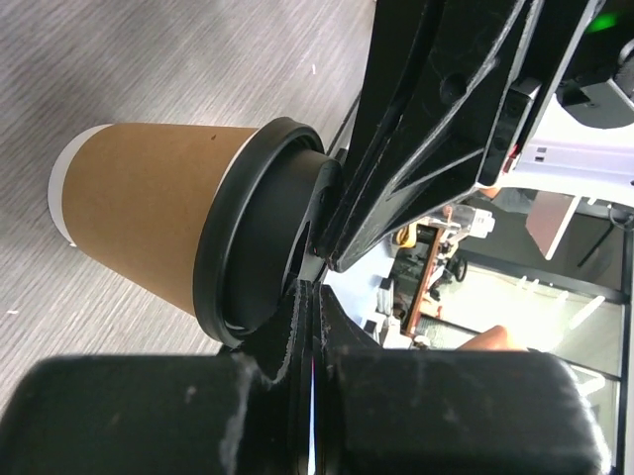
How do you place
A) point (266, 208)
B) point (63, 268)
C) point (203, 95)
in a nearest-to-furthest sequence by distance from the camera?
point (266, 208) → point (63, 268) → point (203, 95)

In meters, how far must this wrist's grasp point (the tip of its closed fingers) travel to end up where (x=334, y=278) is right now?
0.42

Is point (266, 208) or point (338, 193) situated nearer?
point (266, 208)

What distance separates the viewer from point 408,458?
29 mm

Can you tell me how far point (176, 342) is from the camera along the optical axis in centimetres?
26.3

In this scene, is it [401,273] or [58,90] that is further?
[401,273]

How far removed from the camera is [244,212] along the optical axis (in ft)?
0.39

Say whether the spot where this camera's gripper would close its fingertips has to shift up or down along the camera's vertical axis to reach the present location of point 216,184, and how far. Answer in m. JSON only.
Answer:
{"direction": "up", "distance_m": 0.035}

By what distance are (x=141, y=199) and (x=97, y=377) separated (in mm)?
110

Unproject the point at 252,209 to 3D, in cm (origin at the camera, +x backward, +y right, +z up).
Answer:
(-11.9, -2.0, 0.9)

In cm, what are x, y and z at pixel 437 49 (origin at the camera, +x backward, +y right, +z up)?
(-12.7, 3.9, 6.2)

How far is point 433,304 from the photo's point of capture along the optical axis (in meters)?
2.96

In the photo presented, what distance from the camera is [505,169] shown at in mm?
175

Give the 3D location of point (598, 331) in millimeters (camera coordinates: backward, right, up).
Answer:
(-3660, 2673, -870)

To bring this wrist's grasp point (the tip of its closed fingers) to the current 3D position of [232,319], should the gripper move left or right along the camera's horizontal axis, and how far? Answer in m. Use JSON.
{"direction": "left", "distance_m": 0.025}

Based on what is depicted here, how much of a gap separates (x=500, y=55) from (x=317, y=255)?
99 mm

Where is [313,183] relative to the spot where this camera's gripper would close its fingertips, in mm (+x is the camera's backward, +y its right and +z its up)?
(20, 2, 37)

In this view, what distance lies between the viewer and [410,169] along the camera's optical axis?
0.15m

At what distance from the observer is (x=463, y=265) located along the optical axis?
413.5cm

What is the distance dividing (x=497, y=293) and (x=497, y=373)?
14.493 ft

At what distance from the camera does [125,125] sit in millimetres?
163

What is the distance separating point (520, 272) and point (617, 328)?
941mm

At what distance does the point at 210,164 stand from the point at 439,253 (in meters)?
3.28

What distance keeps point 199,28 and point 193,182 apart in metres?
0.13

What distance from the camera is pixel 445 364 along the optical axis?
3.3 centimetres

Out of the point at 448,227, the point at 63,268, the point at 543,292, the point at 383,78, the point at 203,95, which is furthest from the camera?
the point at 543,292
